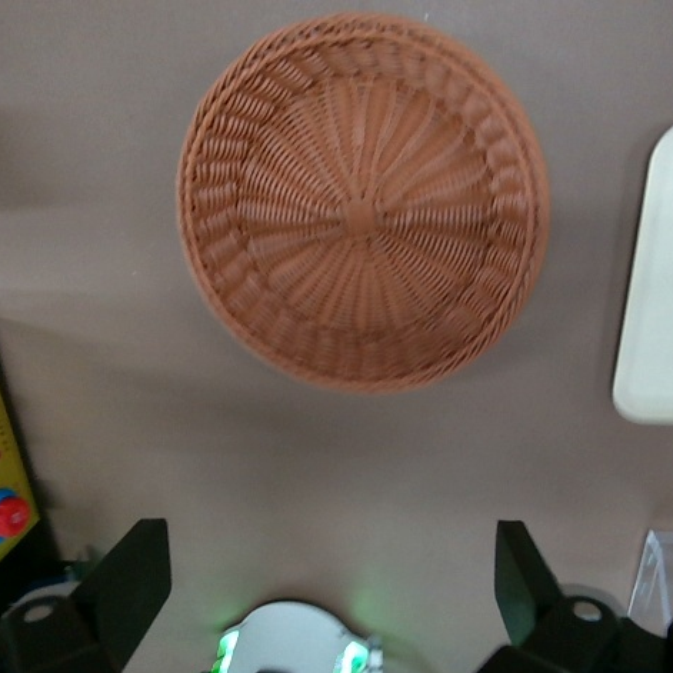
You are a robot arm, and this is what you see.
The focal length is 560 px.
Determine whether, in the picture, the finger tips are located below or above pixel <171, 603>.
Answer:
above
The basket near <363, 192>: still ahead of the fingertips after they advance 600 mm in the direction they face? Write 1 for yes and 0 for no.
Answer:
0
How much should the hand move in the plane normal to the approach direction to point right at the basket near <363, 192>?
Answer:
2 mm to the right / 133 mm up
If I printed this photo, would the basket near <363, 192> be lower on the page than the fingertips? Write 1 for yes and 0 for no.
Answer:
0
